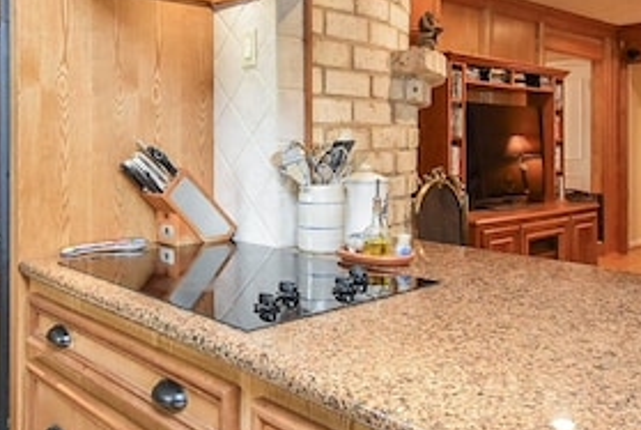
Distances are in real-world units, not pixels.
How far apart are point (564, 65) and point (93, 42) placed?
6.15 metres

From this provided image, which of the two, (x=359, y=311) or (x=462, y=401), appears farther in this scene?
(x=359, y=311)

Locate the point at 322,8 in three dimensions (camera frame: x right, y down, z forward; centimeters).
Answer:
(0, -62, 198)

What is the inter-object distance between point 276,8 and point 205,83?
0.36 meters

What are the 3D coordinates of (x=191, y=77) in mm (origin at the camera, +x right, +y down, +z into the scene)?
(-400, -429, 2039)

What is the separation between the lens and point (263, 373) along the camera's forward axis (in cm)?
98

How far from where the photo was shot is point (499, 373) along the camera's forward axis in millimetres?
924

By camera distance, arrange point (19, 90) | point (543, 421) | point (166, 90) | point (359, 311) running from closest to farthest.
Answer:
1. point (543, 421)
2. point (359, 311)
3. point (19, 90)
4. point (166, 90)

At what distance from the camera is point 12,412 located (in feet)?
5.82

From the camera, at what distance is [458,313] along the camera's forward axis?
1.23 metres

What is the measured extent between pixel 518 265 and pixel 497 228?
2.63m

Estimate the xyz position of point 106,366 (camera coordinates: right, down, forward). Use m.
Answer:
(-0.44, 0.31, 1.41)

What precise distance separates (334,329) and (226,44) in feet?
3.92

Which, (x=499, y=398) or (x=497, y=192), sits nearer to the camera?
(x=499, y=398)

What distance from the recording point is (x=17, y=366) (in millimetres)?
1765

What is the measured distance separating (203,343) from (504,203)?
12.7ft

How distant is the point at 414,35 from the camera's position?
8.64ft

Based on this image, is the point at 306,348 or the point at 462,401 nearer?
the point at 462,401

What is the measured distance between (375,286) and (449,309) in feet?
0.70

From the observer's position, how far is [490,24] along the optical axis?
5566 millimetres

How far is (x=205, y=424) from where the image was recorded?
1149 millimetres

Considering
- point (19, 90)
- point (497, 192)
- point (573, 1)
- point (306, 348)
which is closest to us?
point (306, 348)

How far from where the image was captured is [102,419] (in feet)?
4.64
